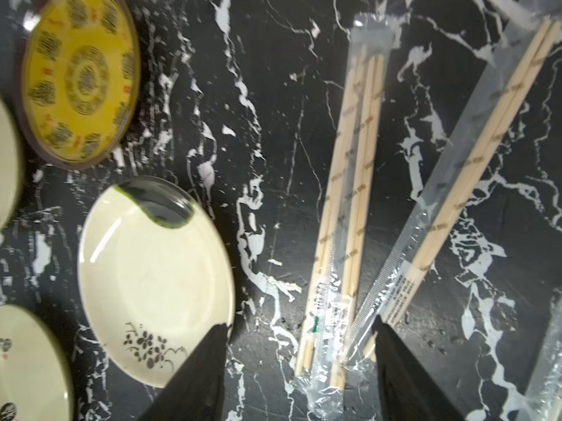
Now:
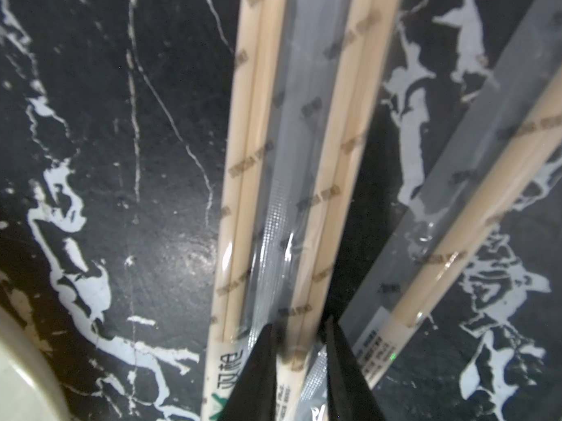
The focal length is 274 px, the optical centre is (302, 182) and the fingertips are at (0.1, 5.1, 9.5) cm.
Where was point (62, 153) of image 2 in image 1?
[260, 172]
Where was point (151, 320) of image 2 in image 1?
[280, 262]
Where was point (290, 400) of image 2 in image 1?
[348, 317]
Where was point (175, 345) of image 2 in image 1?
[289, 280]
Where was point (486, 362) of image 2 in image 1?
[476, 308]
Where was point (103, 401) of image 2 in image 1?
[242, 318]
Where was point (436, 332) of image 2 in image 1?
[440, 281]
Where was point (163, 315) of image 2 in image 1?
[286, 259]
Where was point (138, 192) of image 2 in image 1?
[288, 190]
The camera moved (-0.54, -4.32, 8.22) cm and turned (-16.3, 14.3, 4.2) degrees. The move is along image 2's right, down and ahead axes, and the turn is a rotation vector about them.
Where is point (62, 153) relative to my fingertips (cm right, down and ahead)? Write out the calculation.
Same point in image 1: (260, 172)
Lens distortion: small
With the camera's turn undone = (260, 172) rotated by (16.3, -14.3, -4.2) degrees = (177, 93)
Shift in x = 177 - 62 = 115 px
Pixels from centre = 177 - 302 = -125 px
Depth = (focal length * move right - pixels from centre * move ahead) / shift = (274 * (-0.54) - (-125) * 8.22) / 115 = (-147.96 - (-1027.5)) / 115 = 879.54 / 115 = 7.6 cm
Right of the camera = (x - centre x) * depth / focal length = (62 - 302) * 7.6 / 274 = -6.7 cm
Down from the camera = (y - centre y) * depth / focal length = (153 - 182) * 7.6 / 274 = -0.8 cm
Offset = (right, down, depth) - fingertips = (-6.7, -0.8, 7.6) - (0.1, 5.1, 9.5) = (-6.8, -5.9, -1.9) cm
Would closing now pinch that exact spot? no
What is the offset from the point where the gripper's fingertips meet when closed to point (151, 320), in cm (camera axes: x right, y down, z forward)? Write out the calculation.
Same point in image 1: (280, 262)
Lens distortion: small
With the camera's turn undone = (280, 262) rotated by (16.3, -14.3, -4.2) degrees = (214, 187)
Shift in y = 187 - 320 = -133 px
Pixels from centre = 187 - 182 = 5 px
Depth = (focal length * move down - pixels from centre * move ahead) / shift = (274 * (-4.32) - 5 * 8.22) / (-133) = (-1183.68 - 41.1) / (-133) = -1224.78 / (-133) = 9.2 cm
Right of the camera ≈ -5.0 cm
Down from the camera ≈ 4.3 cm
Offset = (right, down, depth) - fingertips = (-5.0, 4.3, 9.2) - (0.1, 5.1, 9.5) = (-5.1, -0.8, -0.3) cm
Would closing now pinch that exact spot? no
